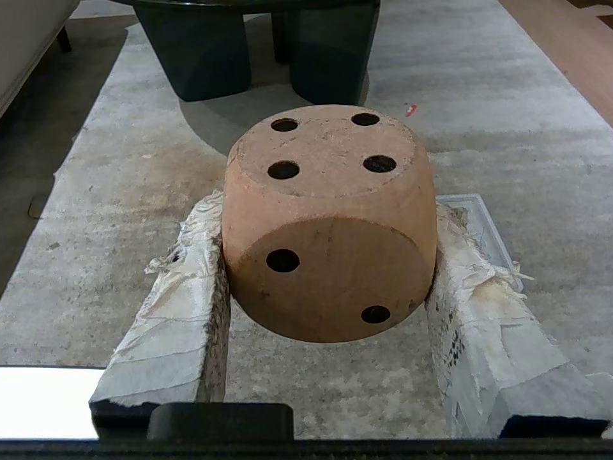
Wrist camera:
distance from camera to pixel [41, 228]: 982 mm
pixel [575, 165] to pixel [41, 228] dist: 1353 mm
larger camera distance pixel [284, 73] or pixel [543, 160]: Pixel [284, 73]
more distant: pixel [276, 96] or pixel [426, 398]: Pixel [276, 96]
pixel [575, 165] depth (from camera): 1086 mm
distance between pixel [426, 398] and pixel [11, 177]: 1178 mm
pixel [543, 160] ↔ pixel [284, 73] distance: 826 mm
pixel [11, 177] camera range: 1108 mm
